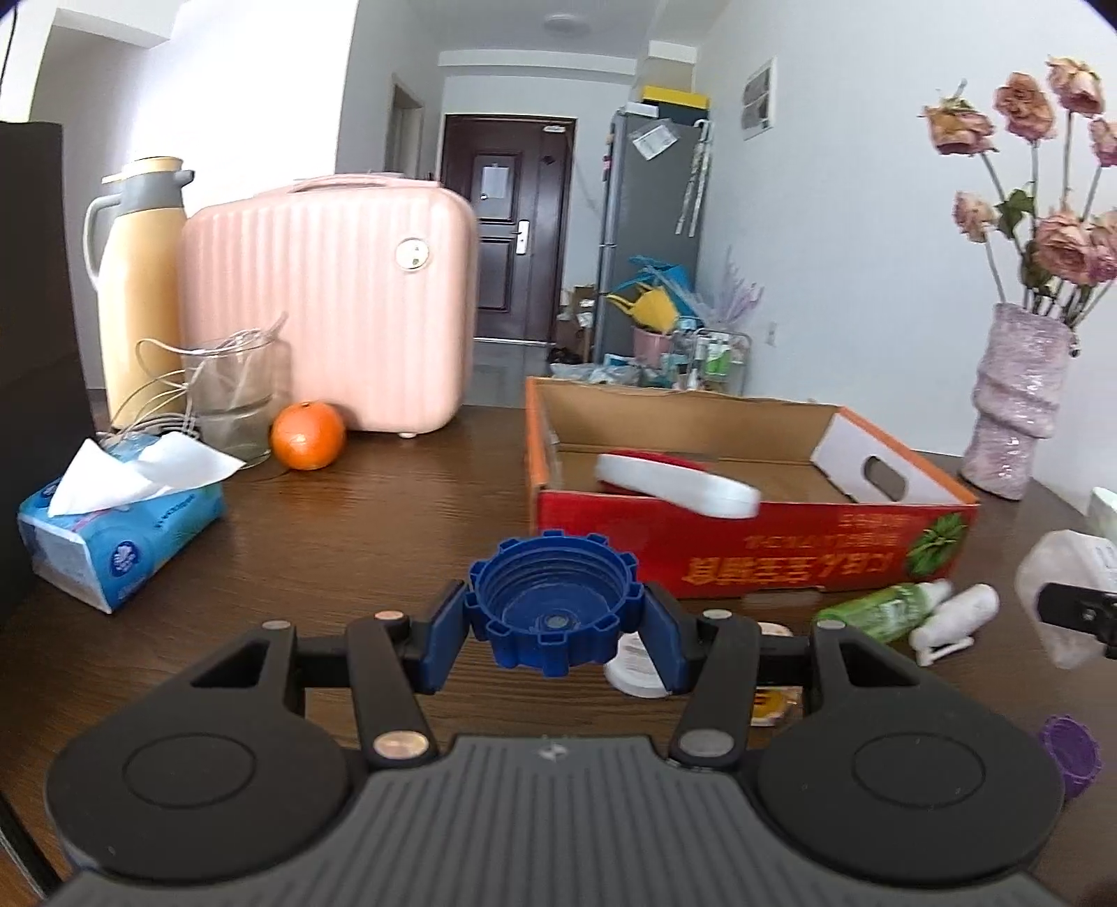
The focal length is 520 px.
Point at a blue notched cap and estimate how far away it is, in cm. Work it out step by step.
Pixel: (552, 601)
Edges: (472, 628), (636, 576)
Span in the image = √((636 − 472)² + (628 − 576)²) = 172 px
Real span ≈ 4.7 cm
Distance from the camera = focal length × real span ÷ span in the image = 520 × 4.7 ÷ 172 = 14.2 cm
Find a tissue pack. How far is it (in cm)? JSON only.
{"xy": [119, 538], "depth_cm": 22.0}
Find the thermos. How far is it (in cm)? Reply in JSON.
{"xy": [137, 280], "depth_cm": 39.6}
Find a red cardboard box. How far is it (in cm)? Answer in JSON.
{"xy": [755, 559], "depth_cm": 28.7}
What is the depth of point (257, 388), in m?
0.412
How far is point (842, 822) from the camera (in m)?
0.041
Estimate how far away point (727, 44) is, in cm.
206.3
